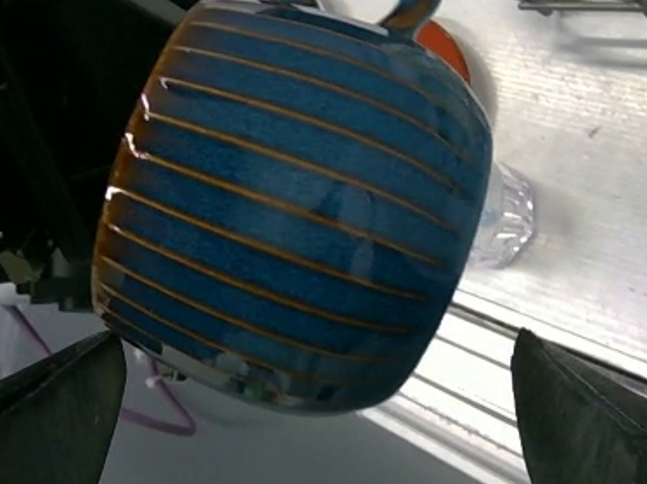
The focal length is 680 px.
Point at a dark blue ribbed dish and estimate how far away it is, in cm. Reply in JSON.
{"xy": [300, 175], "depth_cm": 10.8}
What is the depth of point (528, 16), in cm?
40.0
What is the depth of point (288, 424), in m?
0.51
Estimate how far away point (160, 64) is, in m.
0.12
